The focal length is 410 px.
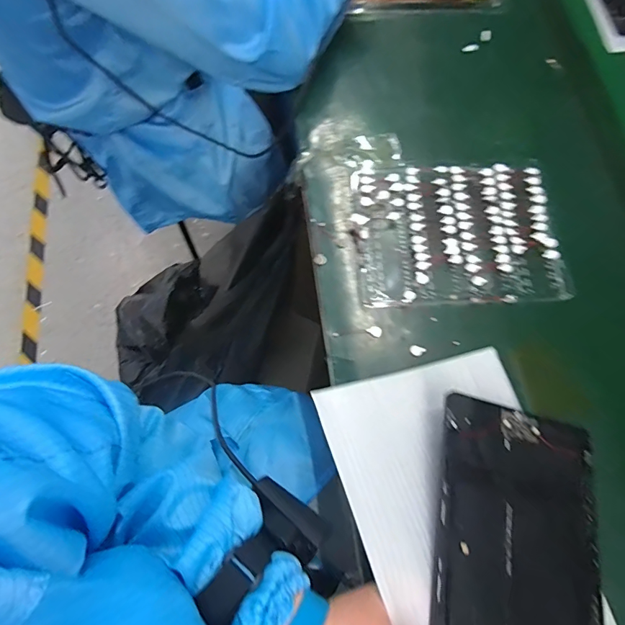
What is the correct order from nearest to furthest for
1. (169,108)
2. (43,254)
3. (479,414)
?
(479,414) < (169,108) < (43,254)

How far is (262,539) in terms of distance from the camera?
31.2 centimetres

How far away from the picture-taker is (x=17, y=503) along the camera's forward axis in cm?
15.3

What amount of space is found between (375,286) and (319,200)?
119mm

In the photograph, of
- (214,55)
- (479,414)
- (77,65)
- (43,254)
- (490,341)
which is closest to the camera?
(479,414)

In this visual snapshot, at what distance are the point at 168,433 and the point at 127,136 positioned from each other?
505mm

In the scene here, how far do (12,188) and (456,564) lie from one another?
1537 millimetres

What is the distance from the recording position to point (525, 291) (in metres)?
0.42

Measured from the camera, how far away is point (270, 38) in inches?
16.79

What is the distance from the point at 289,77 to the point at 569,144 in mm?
341

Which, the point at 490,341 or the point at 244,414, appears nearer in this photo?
the point at 490,341

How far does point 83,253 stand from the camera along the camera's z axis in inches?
47.15

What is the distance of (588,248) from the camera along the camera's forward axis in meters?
0.45

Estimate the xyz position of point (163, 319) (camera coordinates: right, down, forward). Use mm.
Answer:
(-345, 16, 941)

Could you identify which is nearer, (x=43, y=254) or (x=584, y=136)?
(x=584, y=136)

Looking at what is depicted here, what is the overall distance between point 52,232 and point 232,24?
107.1 cm

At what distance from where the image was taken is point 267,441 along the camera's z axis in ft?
1.64

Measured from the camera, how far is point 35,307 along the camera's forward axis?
1.15 m

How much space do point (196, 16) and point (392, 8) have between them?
0.28m

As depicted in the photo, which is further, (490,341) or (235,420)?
(235,420)

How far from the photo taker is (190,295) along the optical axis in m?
0.94

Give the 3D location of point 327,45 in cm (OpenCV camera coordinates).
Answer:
(1.9, -33.0, 50.5)

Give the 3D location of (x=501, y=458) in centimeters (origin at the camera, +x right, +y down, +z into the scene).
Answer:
(15.9, 12.2, 34.2)
